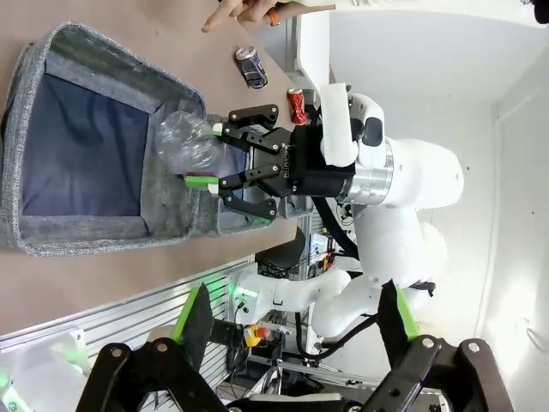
distance the spot at <21, 112> to the spot at <288, 128> (m): 0.960
viewer distance to the spot at <288, 128> (m): 1.091
the spot at <150, 115> distance from lens (m): 0.441
closest between the spot at <202, 336> and the spot at <21, 112>: spot at <202, 336>
further back: the spot at <298, 295> or the spot at <176, 217>: spot at <298, 295>
the spot at <202, 336> ↔ the spot at <467, 160> distance (m): 3.827
